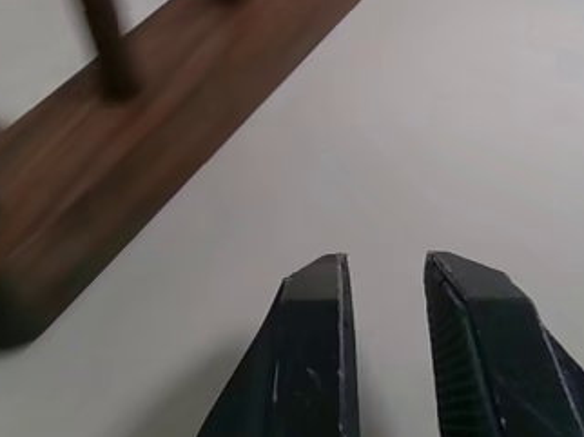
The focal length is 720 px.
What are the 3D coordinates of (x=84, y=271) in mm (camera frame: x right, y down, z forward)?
(-37, 9, 128)

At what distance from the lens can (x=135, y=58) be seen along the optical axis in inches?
5.28

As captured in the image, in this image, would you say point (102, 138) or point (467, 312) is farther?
point (102, 138)

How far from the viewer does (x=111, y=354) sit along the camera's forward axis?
122 mm

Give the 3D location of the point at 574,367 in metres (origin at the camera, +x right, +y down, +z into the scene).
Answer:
(0.028, 0.015, 0.070)

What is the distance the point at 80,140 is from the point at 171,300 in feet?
0.108

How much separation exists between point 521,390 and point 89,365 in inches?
3.05

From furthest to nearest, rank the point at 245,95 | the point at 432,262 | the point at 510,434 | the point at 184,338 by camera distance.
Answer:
the point at 245,95 > the point at 184,338 > the point at 432,262 > the point at 510,434

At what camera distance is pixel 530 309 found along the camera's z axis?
0.077 meters

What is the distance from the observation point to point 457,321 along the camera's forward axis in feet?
0.255

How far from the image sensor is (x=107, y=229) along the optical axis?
0.426 feet

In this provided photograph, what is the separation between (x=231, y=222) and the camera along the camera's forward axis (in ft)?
0.461

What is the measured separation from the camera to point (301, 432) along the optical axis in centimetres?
6.5

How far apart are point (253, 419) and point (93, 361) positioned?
62 millimetres

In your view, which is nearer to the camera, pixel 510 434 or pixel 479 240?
pixel 510 434

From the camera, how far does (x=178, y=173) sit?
0.471 feet

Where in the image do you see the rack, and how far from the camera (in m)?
(104, 87), 0.136 m

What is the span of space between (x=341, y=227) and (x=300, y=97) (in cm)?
4.1
